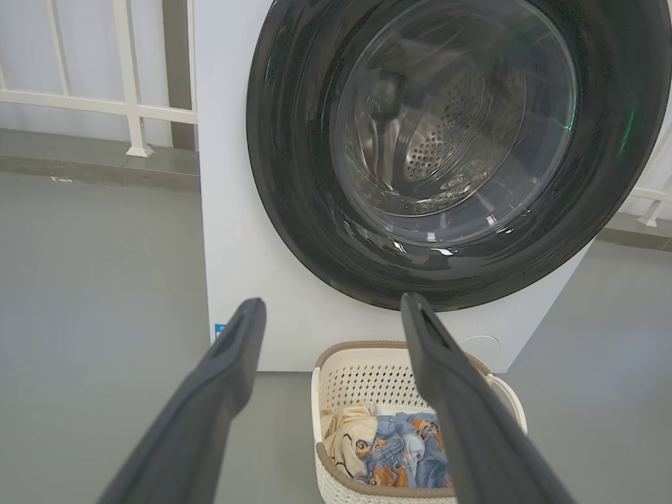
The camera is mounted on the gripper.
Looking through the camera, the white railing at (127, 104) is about 105.9 centimeters away.
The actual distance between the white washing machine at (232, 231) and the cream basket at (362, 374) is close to 31.1 centimeters.
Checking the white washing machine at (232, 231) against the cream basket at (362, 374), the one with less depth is the white washing machine.
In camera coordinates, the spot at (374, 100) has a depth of 40.7 centimeters.
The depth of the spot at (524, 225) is 46.4 centimeters.
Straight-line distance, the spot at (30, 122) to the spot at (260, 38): 134.1 centimeters.
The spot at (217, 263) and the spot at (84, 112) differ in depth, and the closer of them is the spot at (217, 263).
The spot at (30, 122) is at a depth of 117.9 centimeters.
